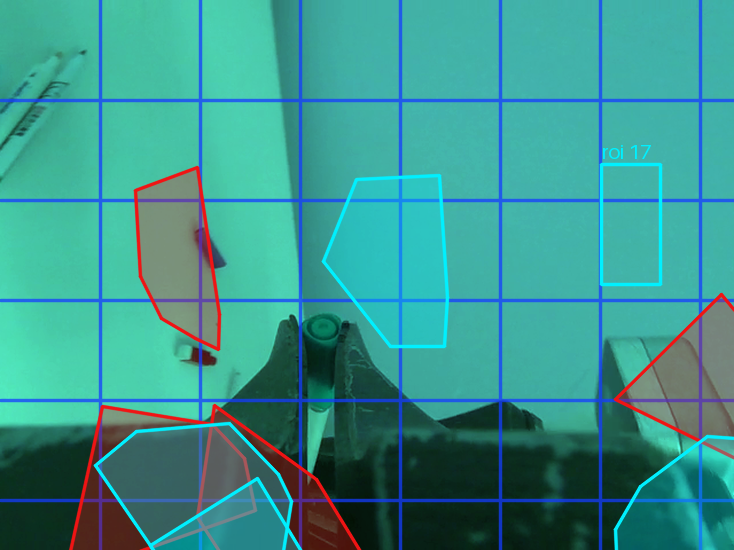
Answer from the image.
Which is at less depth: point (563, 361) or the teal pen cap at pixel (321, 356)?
The teal pen cap at pixel (321, 356).
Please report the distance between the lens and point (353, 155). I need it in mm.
663 mm.
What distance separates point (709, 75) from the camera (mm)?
528 mm.
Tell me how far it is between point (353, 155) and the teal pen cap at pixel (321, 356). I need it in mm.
577 mm.
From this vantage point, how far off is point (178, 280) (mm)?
400 mm.
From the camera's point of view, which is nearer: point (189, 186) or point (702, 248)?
Point (189, 186).
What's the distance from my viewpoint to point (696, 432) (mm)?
154 mm.
